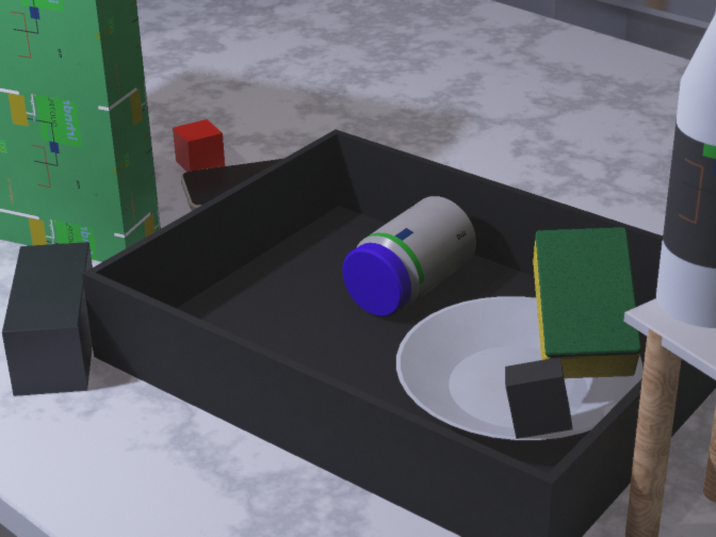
(1) Need to know if the cube at pixel (x=198, y=146) is further from the camera than the box at pixel (x=48, y=321).
Solution: Yes
(2) Need to know if pixel (x=515, y=261) is further from the camera than pixel (x=613, y=244).
Solution: Yes
(3) Need to know if the sponge at pixel (x=586, y=302) is further from the camera than pixel (x=125, y=133).
Solution: No
(4) what depth is pixel (x=182, y=250) at
Solution: 1.093 m
(5) What distance separates the sponge at pixel (x=586, y=302) from the box at pixel (x=48, y=321)?
Solution: 0.384 m
(6) What depth does the camera see pixel (x=502, y=395) at?
Solution: 0.995 m
(7) How much distance separates the camera from pixel (x=464, y=367)?
Solution: 1.026 m
